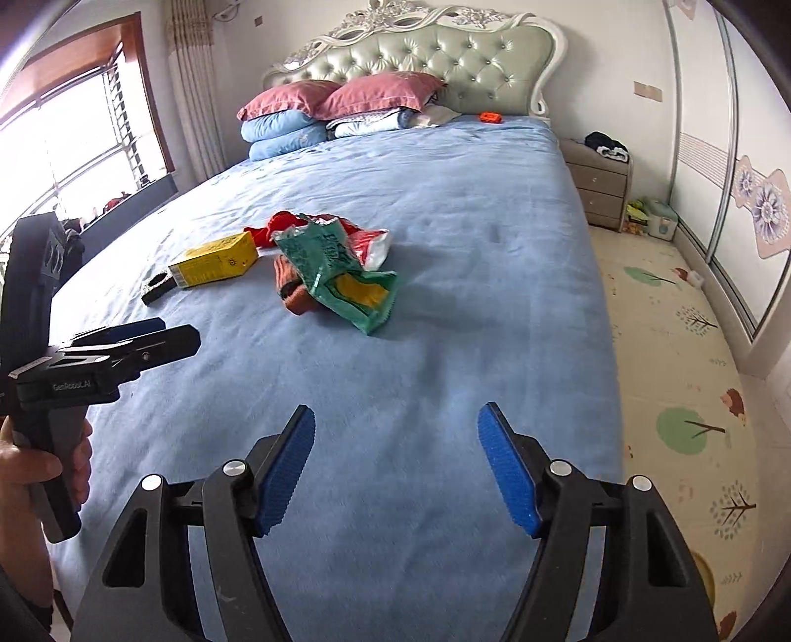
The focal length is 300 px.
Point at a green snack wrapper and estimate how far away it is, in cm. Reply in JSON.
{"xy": [333, 275], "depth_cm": 21.3}
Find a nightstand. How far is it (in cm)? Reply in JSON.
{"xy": [602, 181], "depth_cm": 114.3}
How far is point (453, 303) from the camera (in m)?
0.232
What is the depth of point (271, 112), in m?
1.342
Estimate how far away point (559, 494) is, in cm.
6.1
